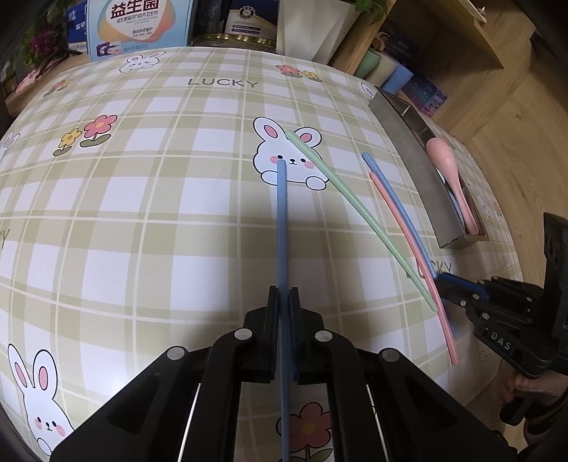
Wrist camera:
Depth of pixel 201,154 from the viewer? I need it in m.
0.164 m

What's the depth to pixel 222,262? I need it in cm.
13.2 cm

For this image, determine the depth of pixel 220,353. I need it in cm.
6.7 cm

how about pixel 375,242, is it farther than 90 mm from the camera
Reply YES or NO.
YES

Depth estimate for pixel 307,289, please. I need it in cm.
14.0 cm

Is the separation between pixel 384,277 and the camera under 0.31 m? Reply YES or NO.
YES

